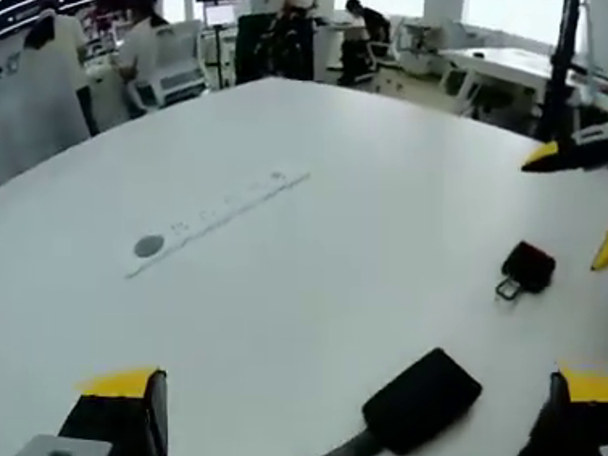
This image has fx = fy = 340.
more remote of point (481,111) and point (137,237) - Point (481,111).
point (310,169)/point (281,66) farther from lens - Point (281,66).
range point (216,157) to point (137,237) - 0.228 meters.
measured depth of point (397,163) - 0.525 meters.
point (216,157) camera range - 0.576 meters.
